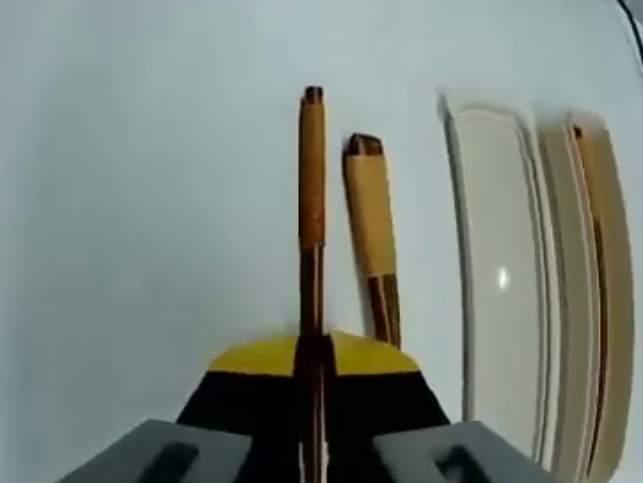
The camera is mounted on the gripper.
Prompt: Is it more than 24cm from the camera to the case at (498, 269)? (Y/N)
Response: N

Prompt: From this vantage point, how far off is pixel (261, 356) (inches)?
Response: 4.0

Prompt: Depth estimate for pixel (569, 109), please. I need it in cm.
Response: 20.6

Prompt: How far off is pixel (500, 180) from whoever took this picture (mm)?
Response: 169

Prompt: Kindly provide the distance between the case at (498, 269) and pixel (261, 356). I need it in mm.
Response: 116

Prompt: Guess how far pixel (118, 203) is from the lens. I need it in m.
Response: 0.115

